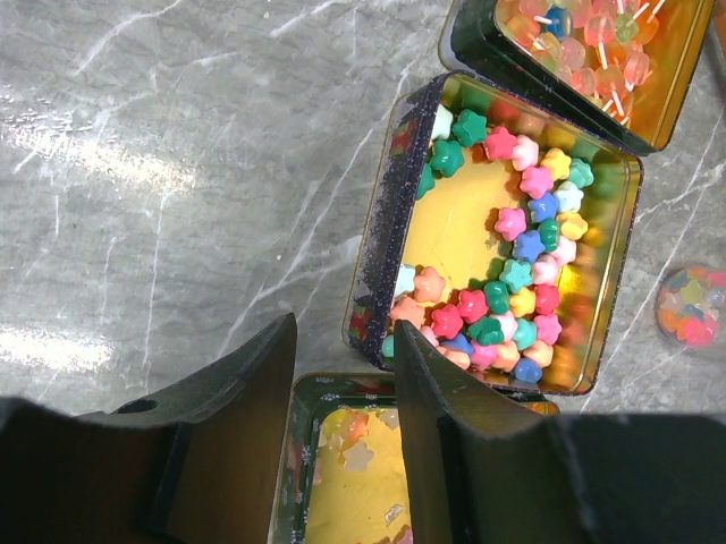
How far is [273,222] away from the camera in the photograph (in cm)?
26.2

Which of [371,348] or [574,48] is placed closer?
[371,348]

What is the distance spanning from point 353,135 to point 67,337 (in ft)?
0.64

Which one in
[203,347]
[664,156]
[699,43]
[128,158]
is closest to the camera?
[128,158]

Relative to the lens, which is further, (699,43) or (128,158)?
(699,43)

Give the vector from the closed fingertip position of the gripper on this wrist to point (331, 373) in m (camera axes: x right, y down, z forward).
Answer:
(-0.013, 0.045, 0.135)

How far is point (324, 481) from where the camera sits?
0.923 ft

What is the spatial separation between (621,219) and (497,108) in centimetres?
12.1

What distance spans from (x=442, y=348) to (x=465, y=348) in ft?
0.06

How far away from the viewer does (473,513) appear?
5.7cm

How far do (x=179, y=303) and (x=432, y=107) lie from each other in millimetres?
174

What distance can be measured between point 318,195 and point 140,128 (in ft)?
0.34

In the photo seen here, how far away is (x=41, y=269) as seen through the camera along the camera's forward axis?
21.9 centimetres

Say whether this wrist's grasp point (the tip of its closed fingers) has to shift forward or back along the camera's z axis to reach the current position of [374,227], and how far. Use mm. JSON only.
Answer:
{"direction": "forward", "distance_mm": 122}

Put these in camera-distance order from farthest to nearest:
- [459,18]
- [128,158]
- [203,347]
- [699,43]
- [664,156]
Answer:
[664,156]
[699,43]
[459,18]
[203,347]
[128,158]

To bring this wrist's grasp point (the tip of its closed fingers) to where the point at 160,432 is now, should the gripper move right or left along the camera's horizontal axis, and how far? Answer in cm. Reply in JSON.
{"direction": "left", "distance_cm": 1.8}

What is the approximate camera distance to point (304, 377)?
275 mm

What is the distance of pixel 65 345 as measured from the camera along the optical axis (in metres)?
0.23

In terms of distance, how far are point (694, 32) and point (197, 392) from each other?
409mm

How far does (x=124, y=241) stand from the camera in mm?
232

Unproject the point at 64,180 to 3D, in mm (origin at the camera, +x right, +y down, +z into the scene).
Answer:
(-148, -47, 219)

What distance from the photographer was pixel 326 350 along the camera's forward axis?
0.926 ft

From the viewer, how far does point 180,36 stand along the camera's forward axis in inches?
9.18

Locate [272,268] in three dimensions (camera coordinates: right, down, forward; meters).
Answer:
(-0.053, -0.004, 0.264)

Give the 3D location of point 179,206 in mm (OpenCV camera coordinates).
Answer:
(-99, -37, 241)

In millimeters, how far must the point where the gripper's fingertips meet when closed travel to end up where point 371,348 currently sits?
96

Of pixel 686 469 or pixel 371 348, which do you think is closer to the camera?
pixel 686 469
